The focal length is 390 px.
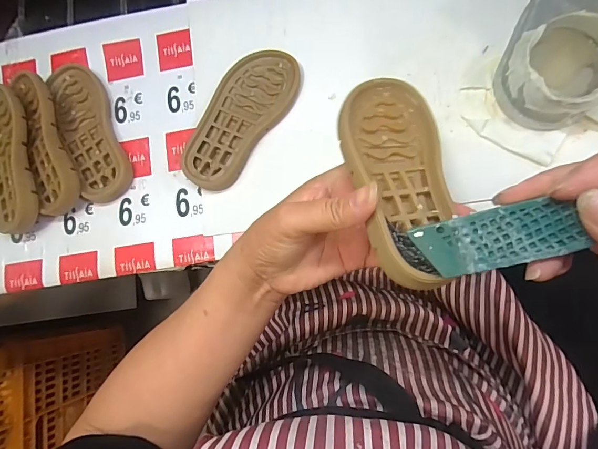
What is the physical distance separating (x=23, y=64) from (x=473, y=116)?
45.3 centimetres

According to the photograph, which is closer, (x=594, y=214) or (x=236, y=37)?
(x=594, y=214)

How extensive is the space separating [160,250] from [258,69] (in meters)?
0.192

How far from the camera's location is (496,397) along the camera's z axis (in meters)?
0.364

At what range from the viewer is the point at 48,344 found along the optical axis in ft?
2.885

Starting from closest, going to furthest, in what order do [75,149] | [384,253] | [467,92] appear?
1. [384,253]
2. [467,92]
3. [75,149]

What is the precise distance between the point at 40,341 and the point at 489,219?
0.983 metres

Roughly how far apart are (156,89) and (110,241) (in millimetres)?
156

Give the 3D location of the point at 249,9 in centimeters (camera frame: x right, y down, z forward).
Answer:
(-4.8, -21.0, 37.8)

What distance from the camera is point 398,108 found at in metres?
0.263

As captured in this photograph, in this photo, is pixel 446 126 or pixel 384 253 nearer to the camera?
pixel 384 253

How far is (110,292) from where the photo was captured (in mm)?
820

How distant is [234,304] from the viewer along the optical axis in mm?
268

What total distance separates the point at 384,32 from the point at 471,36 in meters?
0.079

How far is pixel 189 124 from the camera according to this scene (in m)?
0.377

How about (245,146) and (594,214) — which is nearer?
(594,214)

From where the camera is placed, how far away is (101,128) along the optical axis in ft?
1.243

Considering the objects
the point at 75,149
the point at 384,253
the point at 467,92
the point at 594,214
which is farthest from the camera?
the point at 75,149

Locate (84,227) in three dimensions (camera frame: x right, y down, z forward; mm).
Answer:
(-205, 3, 370)

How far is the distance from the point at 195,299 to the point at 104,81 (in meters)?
0.257

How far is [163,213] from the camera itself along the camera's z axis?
363mm

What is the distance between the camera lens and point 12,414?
756 mm

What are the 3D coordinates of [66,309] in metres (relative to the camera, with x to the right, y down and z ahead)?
(-0.439, 0.161, 0.732)
